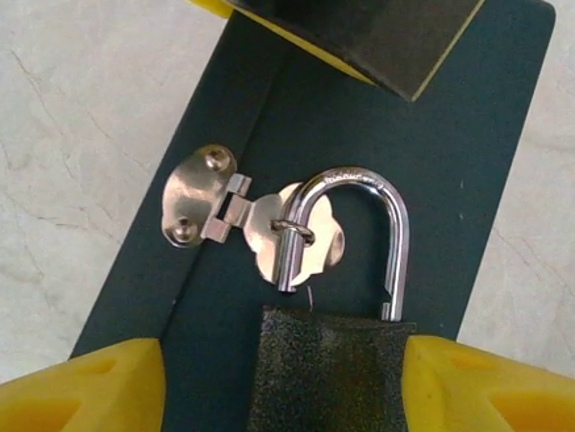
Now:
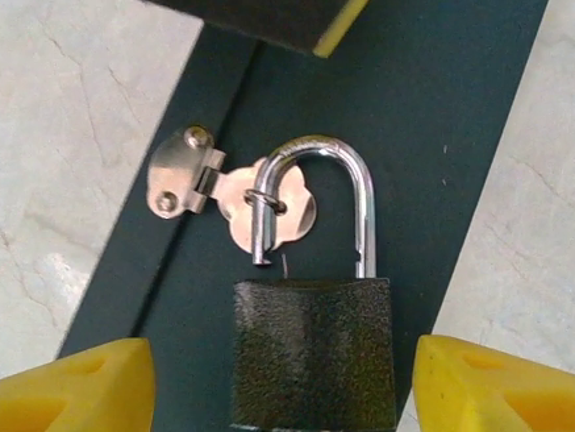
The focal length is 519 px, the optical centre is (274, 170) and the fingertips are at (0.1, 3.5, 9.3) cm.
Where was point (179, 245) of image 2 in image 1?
[196, 273]
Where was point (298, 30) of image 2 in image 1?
[410, 76]
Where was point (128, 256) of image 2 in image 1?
[139, 284]
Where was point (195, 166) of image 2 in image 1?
[217, 191]
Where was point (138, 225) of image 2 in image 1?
[150, 253]
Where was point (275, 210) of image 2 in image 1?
[305, 240]
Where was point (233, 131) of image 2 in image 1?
[254, 155]
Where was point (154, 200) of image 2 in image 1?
[169, 227]
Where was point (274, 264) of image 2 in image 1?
[298, 295]
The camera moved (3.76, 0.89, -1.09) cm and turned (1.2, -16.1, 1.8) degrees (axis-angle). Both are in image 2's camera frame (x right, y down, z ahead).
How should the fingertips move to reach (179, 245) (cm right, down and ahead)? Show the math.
Match in image 1: (196, 273)
Lens distortion: small
With the camera's turn undone = (196, 273) rotated by (-1.2, 16.1, -1.8) degrees = (346, 284)
Disparity in x = 346 − 179 = 167 px
Pixels from centre = 346 − 274 = 72 px
Depth = (focal length × move right − pixels from centre × move ahead) / disparity = (519 × 3.76 − 72 × (-1.09)) / 167 = (1951.44 − (-78.48)) / 167 = 2029.92 / 167 = 12.2 cm
Right of the camera = (x − centre x) × depth / focal length = (179 − 274) × 12.2 / 519 = -2.2 cm
Down from the camera = (y − centre y) × depth / focal length = (245 − 170) × 12.2 / 519 = 1.8 cm
From the fingertips = (right, down, depth) − fingertips = (-2.2, 1.8, 12.2) − (0.1, 3.5, 9.3) = (-2.3, -1.7, 2.9) cm
Would the fingertips close on that exact spot? no
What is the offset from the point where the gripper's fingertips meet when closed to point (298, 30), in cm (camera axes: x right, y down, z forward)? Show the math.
Match in image 1: (410, 76)
Lens distortion: small
With the camera's turn undone = (410, 76) rotated by (-1.2, 16.1, -1.8) degrees = (579, 69)
Disparity in x = 579 − 298 = 281 px
Pixels from centre = 579 − 274 = 305 px
Depth = (focal length × move right − pixels from centre × move ahead) / disparity = (519 × 3.76 − 305 × (-1.09)) / 281 = (1951.44 − (-332.45)) / 281 = 2283.89 / 281 = 8.1 cm
Right of the camera = (x − centre x) × depth / focal length = (298 − 274) × 8.1 / 519 = 0.4 cm
Down from the camera = (y − centre y) × depth / focal length = (30 − 170) × 8.1 / 519 = -2.2 cm
From the fingertips = (right, down, depth) − fingertips = (0.4, -2.2, 8.1) − (0.1, 3.5, 9.3) = (0.3, -5.7, -1.2) cm
Would the fingertips close on that exact spot? no
